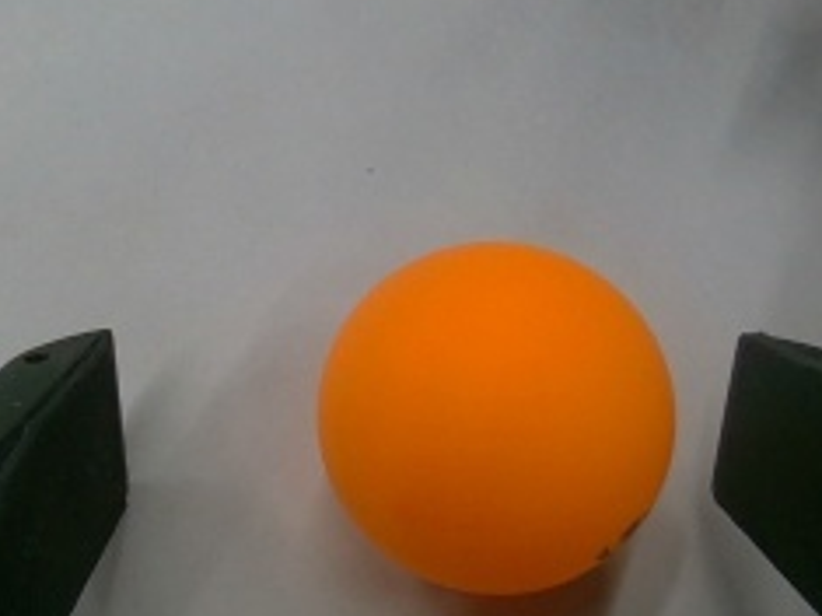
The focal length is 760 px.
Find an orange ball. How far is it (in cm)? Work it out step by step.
Location: (494, 404)
Endpoints: (371, 293), (618, 540)
Span in the image = sqrt((618 - 371)^2 + (540 - 293)^2) = 349 px
Real span ≈ 3.6 cm
Distance = focal length * real span / span in the image = 760 * 3.6 / 349 = 7.8 cm
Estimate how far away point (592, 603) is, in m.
0.099
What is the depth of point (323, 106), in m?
0.139
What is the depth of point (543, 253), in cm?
8.5
